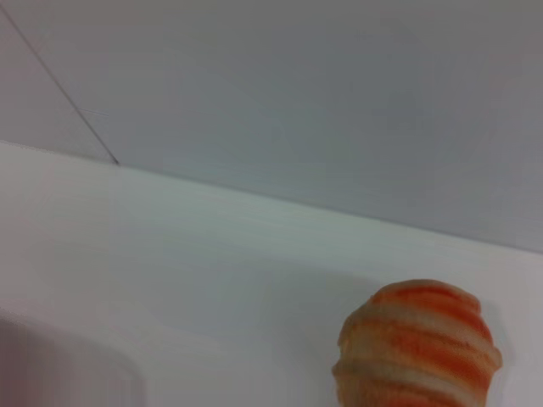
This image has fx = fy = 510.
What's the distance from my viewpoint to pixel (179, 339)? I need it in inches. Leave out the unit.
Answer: 12.1
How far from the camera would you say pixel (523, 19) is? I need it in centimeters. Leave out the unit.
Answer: 16.7
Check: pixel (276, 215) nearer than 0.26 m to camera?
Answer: no
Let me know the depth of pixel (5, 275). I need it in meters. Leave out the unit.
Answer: 0.355
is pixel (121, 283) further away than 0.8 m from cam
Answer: no
